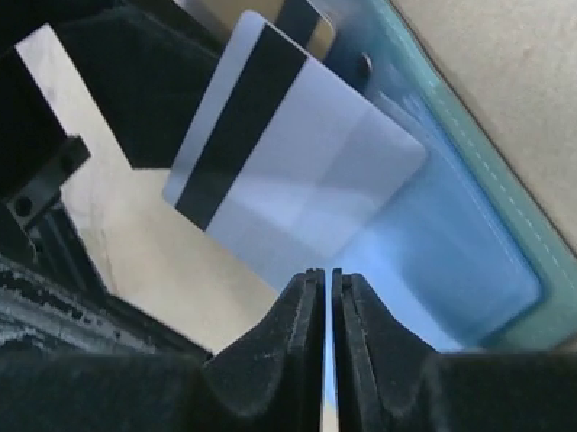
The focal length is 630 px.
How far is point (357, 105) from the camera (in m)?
0.146
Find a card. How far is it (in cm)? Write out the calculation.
Location: (293, 163)
Edge pixels: (203, 100), (363, 227)
Size in pixels = sqrt((363 - 203)**2 + (227 - 100)**2) = 204 px
True size ~ 5.3 cm
Depth = focal length * true size / size in pixels = 630 * 5.3 / 204 = 16.4 cm
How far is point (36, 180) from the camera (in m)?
0.184
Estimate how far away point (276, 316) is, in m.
0.112
